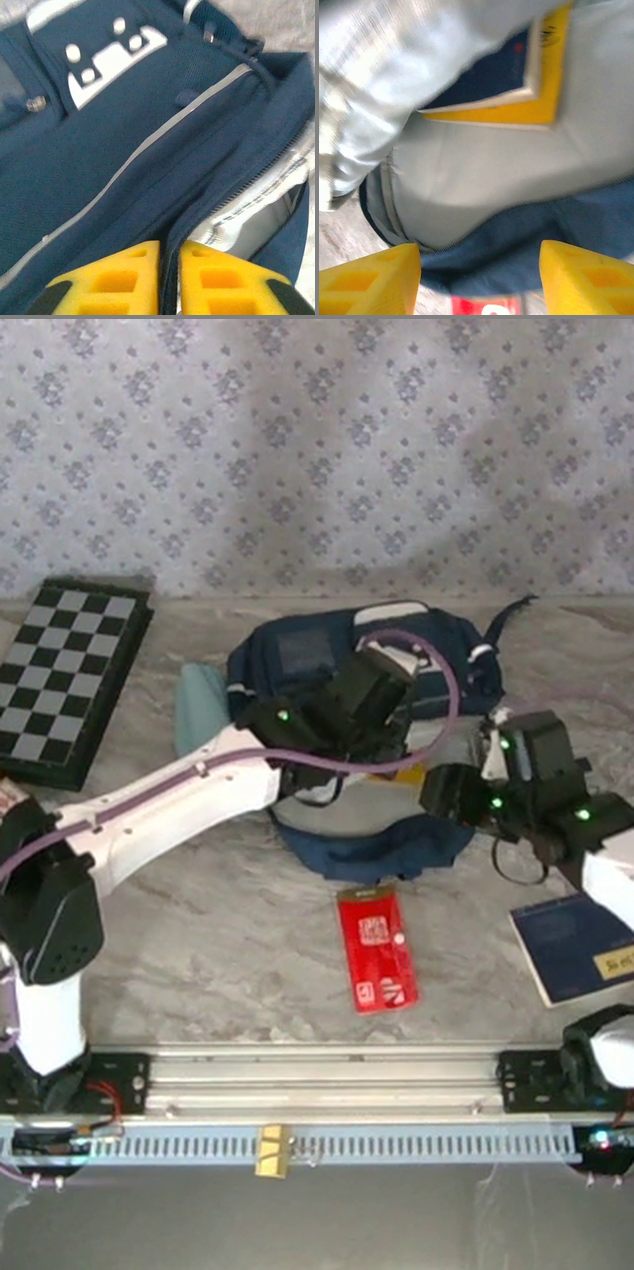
Please report the distance between the lens and the bag seen at [115, 151].
Answer: Roughly 0.241 m.
Tell me whether the bag seen at [115, 151] is left or right of the end effector.
Answer: Left.
